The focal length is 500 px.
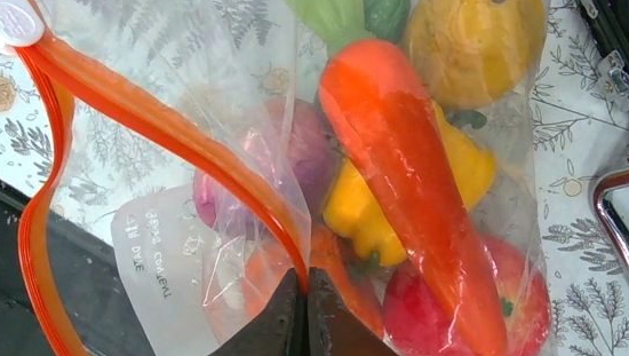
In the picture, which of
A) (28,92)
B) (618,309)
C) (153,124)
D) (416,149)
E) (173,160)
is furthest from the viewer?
(28,92)

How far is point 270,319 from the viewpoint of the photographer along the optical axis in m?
0.099

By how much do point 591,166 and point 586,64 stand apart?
2.16 inches

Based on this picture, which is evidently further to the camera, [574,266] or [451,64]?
[574,266]

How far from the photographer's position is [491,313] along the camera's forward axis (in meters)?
0.201

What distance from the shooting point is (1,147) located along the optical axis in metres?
0.383

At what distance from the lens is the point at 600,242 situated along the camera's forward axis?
0.267 m

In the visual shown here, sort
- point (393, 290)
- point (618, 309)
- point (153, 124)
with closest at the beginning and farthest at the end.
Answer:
1. point (153, 124)
2. point (393, 290)
3. point (618, 309)

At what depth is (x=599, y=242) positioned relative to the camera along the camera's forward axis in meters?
0.267

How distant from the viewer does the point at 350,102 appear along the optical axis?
0.197m

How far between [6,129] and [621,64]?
0.409 metres

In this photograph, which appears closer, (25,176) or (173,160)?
(173,160)

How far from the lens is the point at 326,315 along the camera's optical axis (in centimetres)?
10.2

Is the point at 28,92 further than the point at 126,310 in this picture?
Yes

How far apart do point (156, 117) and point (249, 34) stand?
201 mm

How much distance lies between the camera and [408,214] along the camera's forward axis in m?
0.193

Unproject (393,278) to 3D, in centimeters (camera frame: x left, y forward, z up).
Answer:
(-3.5, 21.6, -4.5)

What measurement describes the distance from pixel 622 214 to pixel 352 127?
0.559 feet

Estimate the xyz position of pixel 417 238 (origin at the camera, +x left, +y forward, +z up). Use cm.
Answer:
(-4.1, 19.4, -2.4)

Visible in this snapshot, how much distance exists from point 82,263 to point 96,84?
27.2cm

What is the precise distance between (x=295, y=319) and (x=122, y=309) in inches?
11.45

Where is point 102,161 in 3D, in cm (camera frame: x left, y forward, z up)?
(15.3, 35.7, 1.1)

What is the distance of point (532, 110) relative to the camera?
10.98 inches
